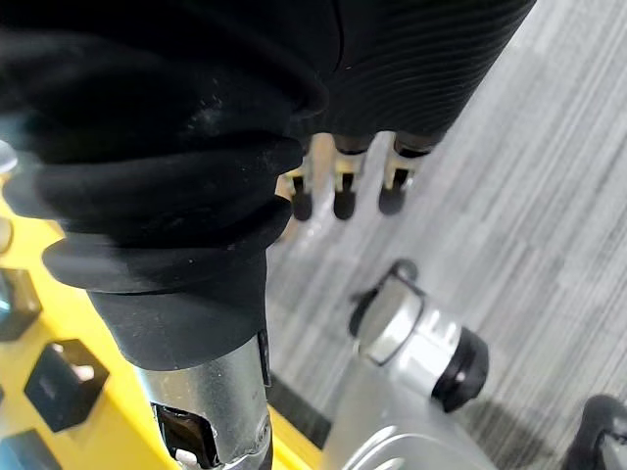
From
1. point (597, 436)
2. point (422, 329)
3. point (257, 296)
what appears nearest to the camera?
point (257, 296)

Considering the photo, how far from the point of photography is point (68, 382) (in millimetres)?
473

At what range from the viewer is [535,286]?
1.796ft

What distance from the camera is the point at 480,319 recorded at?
563 mm

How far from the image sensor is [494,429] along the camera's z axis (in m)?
0.543

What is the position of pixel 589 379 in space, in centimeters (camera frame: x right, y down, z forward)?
(49.1, 22.8, 51.0)

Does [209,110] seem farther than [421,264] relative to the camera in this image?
No

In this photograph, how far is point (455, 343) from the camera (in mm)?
251

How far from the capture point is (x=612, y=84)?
0.540m

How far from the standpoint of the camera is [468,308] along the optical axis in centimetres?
56.8

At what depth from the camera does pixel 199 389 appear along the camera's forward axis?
6.6 cm

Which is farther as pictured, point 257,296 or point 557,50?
point 557,50

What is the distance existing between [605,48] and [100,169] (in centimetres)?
86.6

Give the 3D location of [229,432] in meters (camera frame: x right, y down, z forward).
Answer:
(-0.018, 0.045, 0.072)

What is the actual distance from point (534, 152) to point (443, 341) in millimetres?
524

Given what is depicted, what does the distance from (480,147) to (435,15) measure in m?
0.641

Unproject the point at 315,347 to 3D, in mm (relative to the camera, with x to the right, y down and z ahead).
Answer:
(21, 209, 628)

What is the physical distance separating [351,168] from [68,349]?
0.584 metres

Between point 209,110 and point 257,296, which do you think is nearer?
point 209,110

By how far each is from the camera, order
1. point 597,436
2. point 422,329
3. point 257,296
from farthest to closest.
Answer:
point 597,436 > point 422,329 > point 257,296

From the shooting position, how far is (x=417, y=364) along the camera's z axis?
24.7cm

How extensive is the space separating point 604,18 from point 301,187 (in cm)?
80.9

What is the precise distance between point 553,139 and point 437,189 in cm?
22.7
